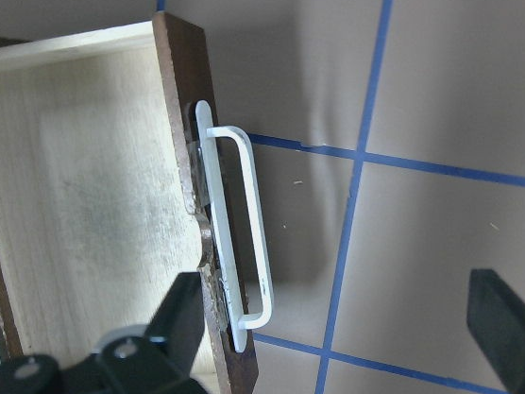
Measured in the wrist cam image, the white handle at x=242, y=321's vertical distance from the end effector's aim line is 11.6 cm down.
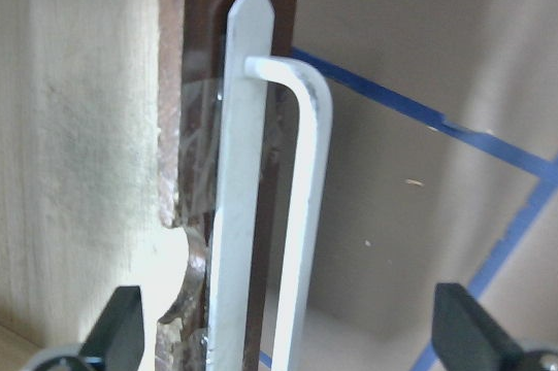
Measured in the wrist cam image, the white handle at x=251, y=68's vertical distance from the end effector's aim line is 7.2 cm up.
